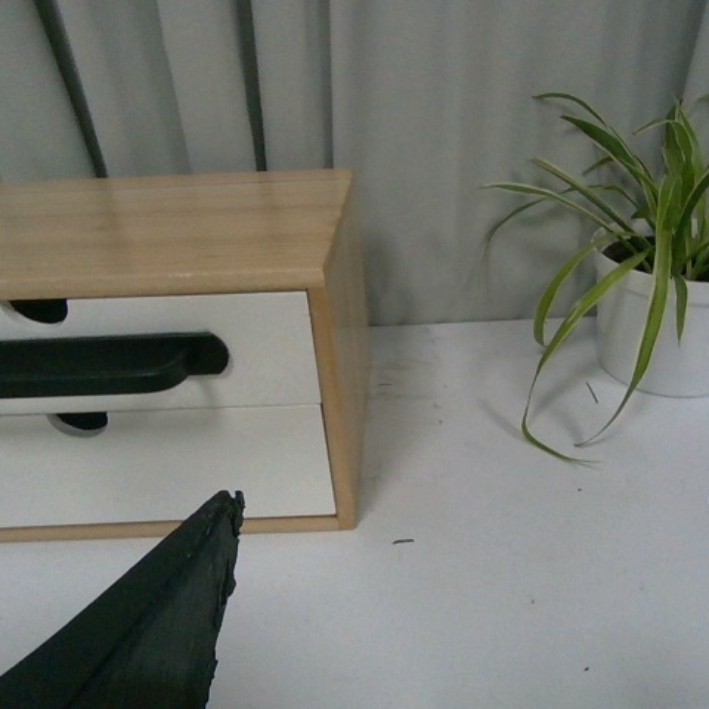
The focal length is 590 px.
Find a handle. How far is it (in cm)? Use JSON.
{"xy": [74, 367], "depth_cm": 34.5}
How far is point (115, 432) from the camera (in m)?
0.391
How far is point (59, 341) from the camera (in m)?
0.355
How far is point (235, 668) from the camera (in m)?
0.353
